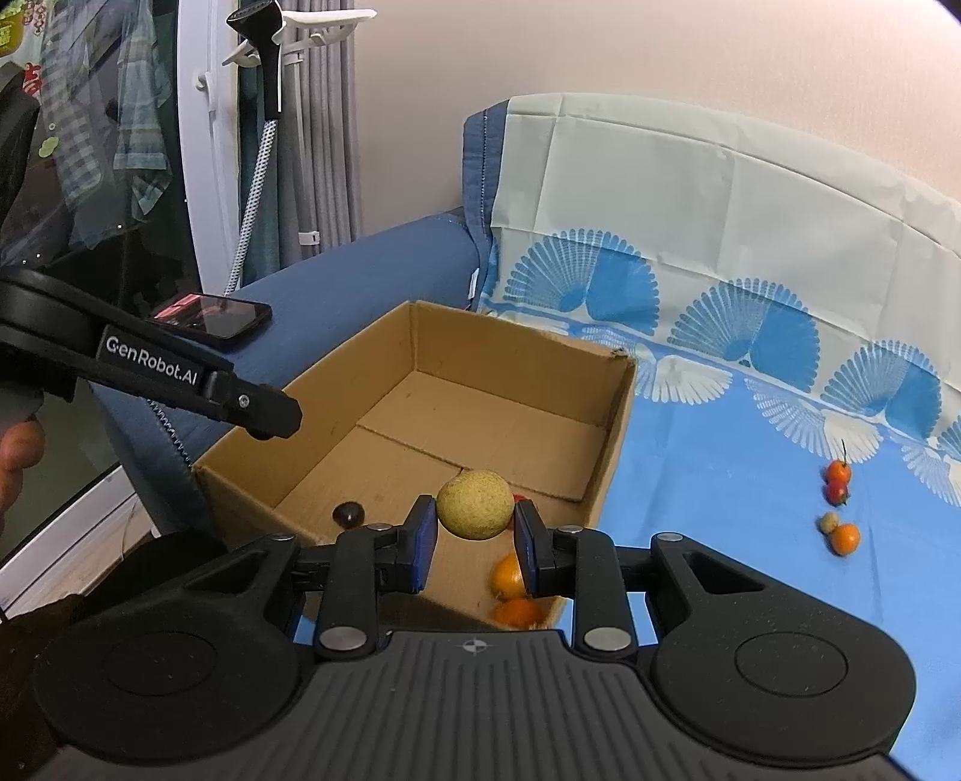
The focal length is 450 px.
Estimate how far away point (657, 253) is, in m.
0.646
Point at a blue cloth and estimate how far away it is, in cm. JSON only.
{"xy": [328, 297], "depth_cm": 50.6}
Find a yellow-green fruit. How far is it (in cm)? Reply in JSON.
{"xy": [475, 503], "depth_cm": 13.4}
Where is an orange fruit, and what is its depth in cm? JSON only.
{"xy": [845, 538], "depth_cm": 35.9}
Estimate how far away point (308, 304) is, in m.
0.481
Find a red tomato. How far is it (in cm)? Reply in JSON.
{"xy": [835, 492], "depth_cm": 42.0}
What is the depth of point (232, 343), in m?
0.379
